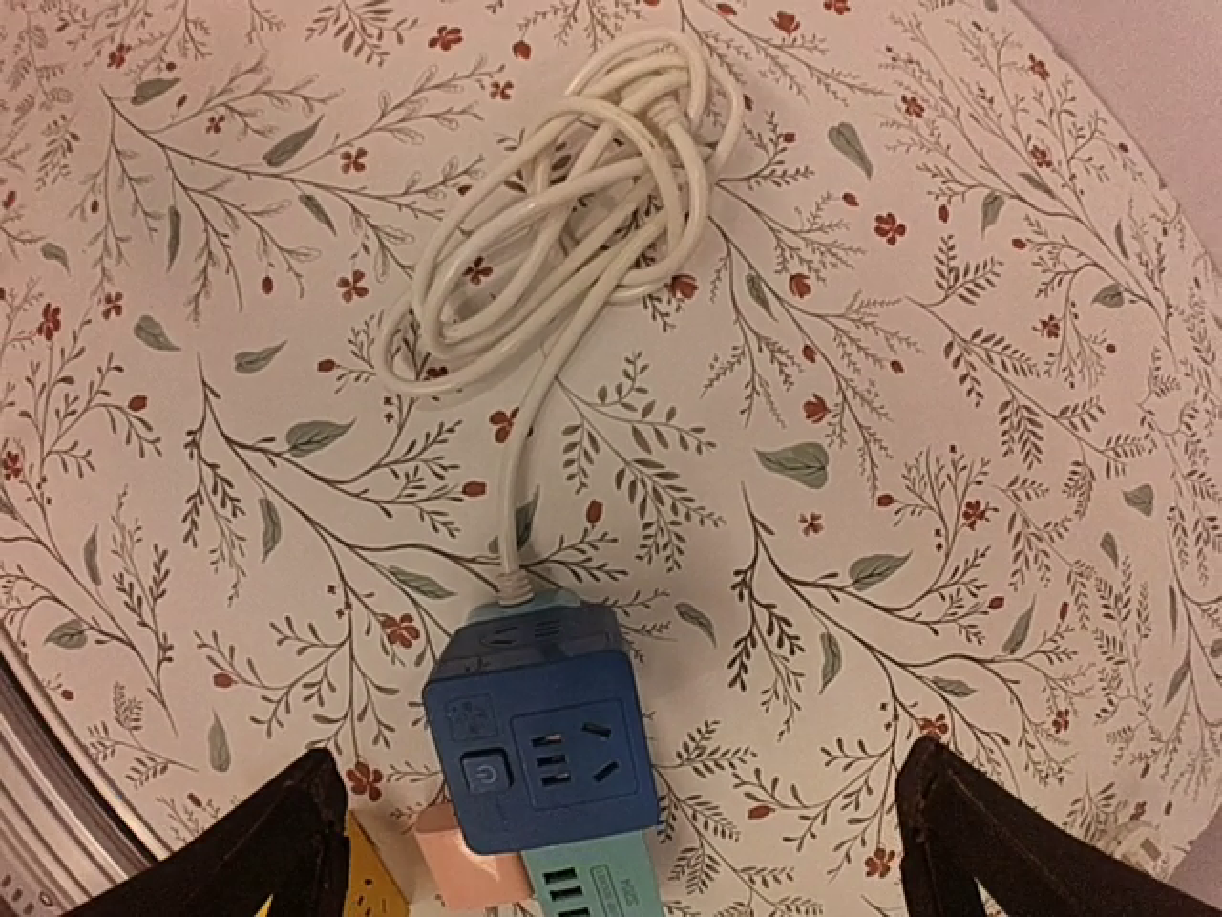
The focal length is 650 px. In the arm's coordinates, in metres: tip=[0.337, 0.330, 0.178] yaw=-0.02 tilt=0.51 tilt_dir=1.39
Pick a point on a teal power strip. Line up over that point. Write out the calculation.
Teal power strip: at (604, 877)
Where the gripper would land: (594, 672)
Gap right in the picture ≈ 0.004 m
Gap up in the picture ≈ -0.107 m
Picture right, in the arm's axes = (cos(yaw), sin(yaw)) = (cos(-0.02), sin(-0.02)) = (1.000, -0.020)
Picture up, in the arm's axes = (-sin(yaw), cos(yaw)) = (0.020, 1.000)
Move = gap right · picture right + gap up · picture up = 0.004 · (1.000, -0.020) + (-0.107) · (0.020, 1.000) = (0.002, -0.107) m
Target = tip + move = (0.337, 0.330) + (0.002, -0.107) = (0.339, 0.223) m
Length of the move = √(0.002² + (-0.107)²) = 0.107 m
Lined up before moving (within 0.02 m)? 0.107 ≥ 0.02, so no
